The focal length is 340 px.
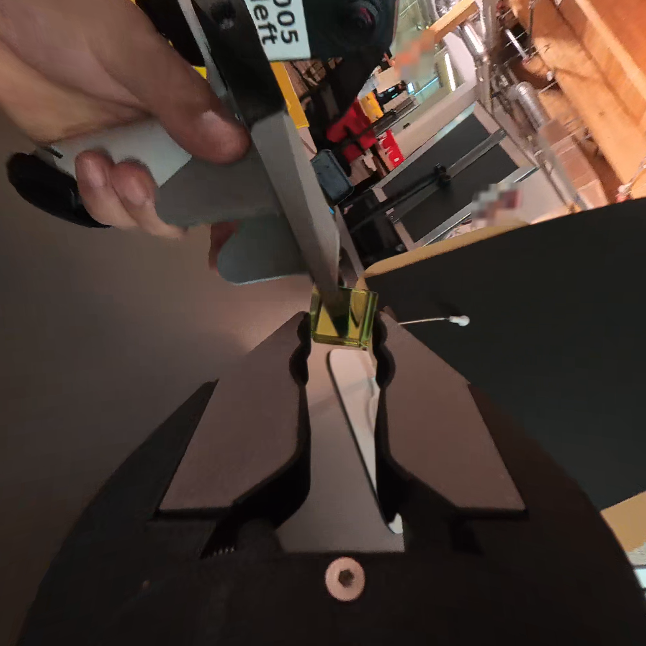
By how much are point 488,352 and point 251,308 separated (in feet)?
0.778

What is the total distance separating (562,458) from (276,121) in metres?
0.360

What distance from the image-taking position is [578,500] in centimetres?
5.9

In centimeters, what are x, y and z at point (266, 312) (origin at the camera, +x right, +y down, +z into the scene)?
(-5.4, -0.8, 34.5)

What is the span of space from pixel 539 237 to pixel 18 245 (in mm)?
438

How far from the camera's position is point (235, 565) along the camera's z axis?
0.162 ft

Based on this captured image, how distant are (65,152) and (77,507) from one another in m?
0.157

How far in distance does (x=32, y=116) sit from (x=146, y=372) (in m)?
0.127

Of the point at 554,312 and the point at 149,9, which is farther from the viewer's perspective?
the point at 554,312

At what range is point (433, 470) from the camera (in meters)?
0.067

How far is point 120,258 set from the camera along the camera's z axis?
232mm

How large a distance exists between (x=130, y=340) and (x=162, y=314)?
0.033 metres

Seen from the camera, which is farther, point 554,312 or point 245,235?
point 554,312

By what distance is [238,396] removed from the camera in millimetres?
90

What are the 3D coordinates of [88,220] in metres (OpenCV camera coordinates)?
(-0.116, -0.049, 0.182)

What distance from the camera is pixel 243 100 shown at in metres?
0.125

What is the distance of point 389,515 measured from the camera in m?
0.348

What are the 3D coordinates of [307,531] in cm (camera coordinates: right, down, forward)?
(-1.1, 16.4, 25.0)

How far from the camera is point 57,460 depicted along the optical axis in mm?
152

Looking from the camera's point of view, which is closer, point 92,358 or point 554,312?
point 92,358

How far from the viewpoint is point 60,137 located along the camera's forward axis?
6.38 inches
